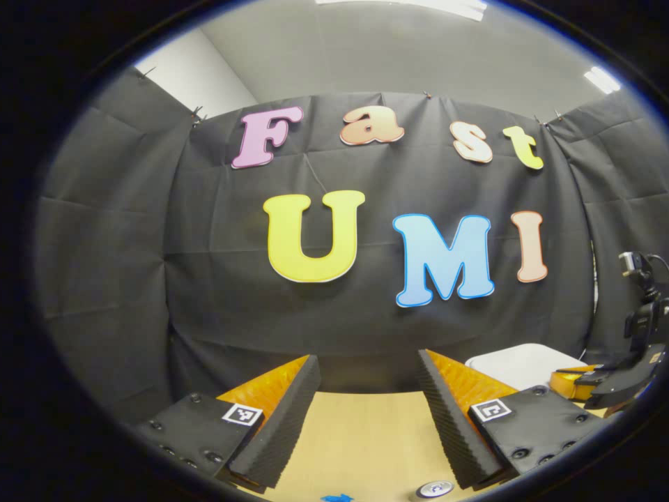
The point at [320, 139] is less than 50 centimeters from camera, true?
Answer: no
